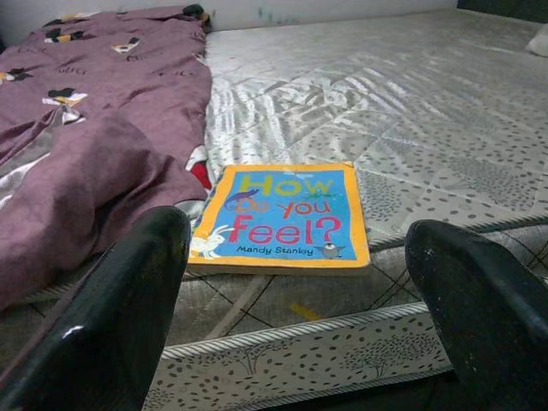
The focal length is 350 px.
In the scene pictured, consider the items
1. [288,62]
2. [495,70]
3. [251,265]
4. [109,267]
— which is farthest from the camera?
[288,62]

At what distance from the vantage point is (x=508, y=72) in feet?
2.44

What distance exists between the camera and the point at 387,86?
2.280 feet

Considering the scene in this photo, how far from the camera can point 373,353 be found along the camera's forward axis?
0.37 metres

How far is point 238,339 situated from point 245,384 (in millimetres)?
80

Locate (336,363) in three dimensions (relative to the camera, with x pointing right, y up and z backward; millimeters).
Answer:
(65, -171, -368)

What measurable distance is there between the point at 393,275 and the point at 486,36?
1.08 metres

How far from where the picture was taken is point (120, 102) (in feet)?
2.10

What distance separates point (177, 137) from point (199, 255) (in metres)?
0.23

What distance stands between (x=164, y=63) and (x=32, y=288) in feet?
2.25

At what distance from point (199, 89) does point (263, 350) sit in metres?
0.54

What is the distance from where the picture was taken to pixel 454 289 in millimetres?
77

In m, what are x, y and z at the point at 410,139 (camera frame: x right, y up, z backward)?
(0.193, 0.091, -0.494)

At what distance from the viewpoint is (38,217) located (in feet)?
0.89

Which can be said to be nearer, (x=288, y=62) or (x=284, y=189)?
(x=284, y=189)

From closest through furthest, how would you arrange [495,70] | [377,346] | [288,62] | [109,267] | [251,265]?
[109,267], [251,265], [377,346], [495,70], [288,62]

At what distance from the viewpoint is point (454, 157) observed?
0.45 meters

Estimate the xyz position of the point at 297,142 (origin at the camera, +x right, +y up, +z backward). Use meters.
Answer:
(0.032, 0.089, -0.510)

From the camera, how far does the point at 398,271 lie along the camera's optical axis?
32.0cm

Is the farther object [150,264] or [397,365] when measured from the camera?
[397,365]

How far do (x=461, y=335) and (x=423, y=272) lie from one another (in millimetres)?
20

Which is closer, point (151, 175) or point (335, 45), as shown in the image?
point (151, 175)

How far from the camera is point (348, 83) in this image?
0.72 m
